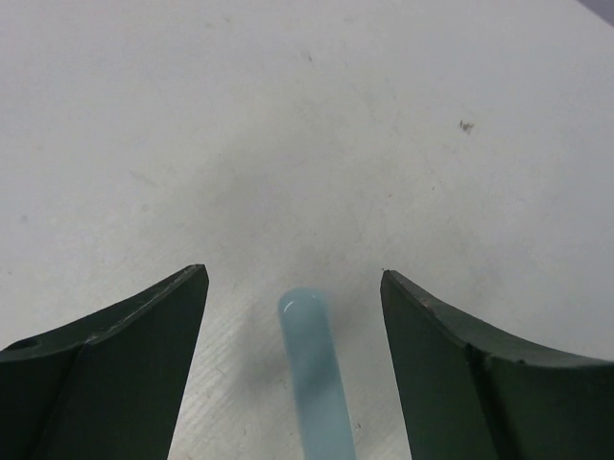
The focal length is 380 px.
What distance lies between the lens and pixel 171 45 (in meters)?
0.31

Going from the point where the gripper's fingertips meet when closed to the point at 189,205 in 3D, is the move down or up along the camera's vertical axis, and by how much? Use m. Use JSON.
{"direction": "up", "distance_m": 0.038}

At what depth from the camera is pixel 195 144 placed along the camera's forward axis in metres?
0.29

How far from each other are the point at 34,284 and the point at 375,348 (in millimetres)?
236

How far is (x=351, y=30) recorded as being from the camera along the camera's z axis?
32.3 centimetres

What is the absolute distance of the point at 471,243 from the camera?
273 millimetres

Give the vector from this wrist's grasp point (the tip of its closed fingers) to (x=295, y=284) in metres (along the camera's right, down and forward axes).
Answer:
(-0.002, 0.017, 0.112)

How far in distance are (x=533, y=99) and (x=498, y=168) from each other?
76mm

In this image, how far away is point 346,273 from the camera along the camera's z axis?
26.4 cm

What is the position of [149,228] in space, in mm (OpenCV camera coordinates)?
(-111, -4, 268)

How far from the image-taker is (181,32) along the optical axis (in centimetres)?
31.7

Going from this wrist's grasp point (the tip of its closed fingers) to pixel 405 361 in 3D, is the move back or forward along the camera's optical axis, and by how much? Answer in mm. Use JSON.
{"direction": "back", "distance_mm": 36}

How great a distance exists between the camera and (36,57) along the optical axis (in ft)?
1.00

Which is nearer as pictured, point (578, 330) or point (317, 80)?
point (578, 330)

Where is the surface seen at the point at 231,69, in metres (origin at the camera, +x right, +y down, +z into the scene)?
(-0.060, -0.135, 0.308)

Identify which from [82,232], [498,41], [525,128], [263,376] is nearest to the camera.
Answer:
[263,376]

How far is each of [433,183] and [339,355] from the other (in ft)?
0.47

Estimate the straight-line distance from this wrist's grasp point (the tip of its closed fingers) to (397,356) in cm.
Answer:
5.0

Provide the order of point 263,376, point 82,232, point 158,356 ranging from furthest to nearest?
point 82,232 → point 263,376 → point 158,356

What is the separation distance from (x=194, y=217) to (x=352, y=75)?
0.17 m

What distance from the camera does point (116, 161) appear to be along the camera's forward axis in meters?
0.28

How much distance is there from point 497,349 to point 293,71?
0.29 metres

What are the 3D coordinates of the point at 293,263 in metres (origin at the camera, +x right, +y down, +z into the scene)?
(-0.008, 0.020, 0.265)

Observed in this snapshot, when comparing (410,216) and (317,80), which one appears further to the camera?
(317,80)

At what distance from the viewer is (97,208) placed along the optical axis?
0.890ft

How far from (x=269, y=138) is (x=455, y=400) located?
248mm

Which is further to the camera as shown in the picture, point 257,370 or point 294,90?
point 294,90
